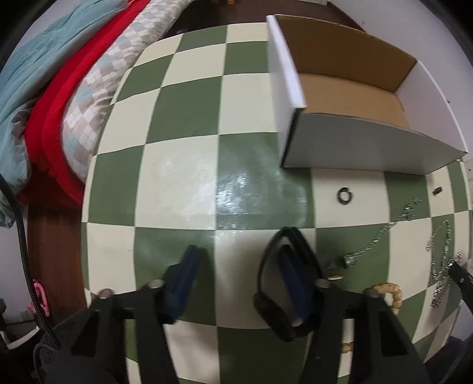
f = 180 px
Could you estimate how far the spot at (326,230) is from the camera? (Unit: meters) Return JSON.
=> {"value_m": 0.126}
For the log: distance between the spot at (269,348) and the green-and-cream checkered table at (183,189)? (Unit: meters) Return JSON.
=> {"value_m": 0.153}
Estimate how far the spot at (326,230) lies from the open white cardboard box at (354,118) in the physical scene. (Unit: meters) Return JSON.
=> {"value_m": 0.086}
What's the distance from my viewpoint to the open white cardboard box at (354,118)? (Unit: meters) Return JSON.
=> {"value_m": 0.070}
